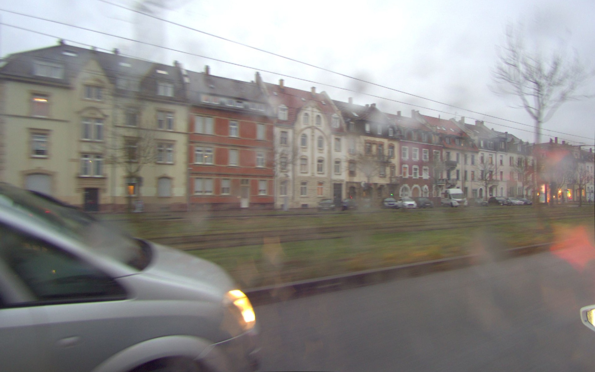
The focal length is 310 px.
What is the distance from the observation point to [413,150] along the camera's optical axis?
55.8 metres

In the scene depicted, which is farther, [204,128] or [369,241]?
[204,128]

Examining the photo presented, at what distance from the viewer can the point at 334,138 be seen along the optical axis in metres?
46.5

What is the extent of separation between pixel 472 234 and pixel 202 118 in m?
33.1

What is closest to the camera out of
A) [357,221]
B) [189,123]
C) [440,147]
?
[357,221]

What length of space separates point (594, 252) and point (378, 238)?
5235 mm

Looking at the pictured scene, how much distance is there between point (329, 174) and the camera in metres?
45.3

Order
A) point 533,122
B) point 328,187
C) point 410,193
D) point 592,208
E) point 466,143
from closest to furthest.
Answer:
point 592,208, point 533,122, point 466,143, point 328,187, point 410,193

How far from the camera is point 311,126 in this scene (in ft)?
144

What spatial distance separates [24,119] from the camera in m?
28.1

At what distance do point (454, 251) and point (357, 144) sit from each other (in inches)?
1680

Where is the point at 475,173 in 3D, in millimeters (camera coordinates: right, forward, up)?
(37620, 65232, 3013)

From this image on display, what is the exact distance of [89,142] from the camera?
30.4m

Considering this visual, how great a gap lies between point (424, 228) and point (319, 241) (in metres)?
5.41

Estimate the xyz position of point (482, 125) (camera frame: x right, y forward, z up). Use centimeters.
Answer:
(4501, 7526, 1489)

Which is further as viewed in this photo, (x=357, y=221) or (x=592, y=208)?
(x=357, y=221)

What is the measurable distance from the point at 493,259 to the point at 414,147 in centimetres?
5227

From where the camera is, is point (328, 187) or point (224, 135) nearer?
point (224, 135)

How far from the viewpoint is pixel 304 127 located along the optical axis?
43445 millimetres

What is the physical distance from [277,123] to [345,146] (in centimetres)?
1194

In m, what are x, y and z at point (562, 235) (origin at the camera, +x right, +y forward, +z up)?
(8.00, 9.28, -1.38)

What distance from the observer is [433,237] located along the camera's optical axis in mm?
9174

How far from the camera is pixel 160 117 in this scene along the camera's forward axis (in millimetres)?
34131
